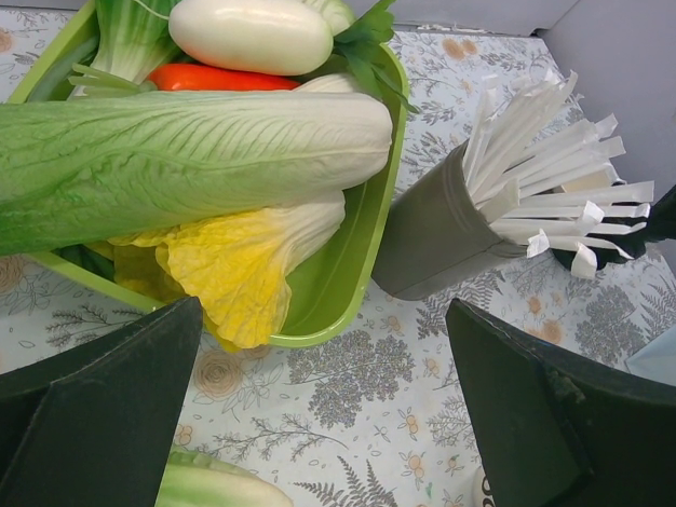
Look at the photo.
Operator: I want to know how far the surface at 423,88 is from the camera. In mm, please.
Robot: ~583 mm.
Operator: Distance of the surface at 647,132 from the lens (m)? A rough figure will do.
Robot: ~0.71 m.
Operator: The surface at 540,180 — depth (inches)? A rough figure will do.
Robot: ~14 in.
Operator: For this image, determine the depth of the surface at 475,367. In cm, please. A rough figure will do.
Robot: ~12 cm.
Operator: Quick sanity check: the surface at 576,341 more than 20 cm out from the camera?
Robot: Yes.
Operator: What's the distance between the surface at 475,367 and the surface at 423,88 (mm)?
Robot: ~531 mm.
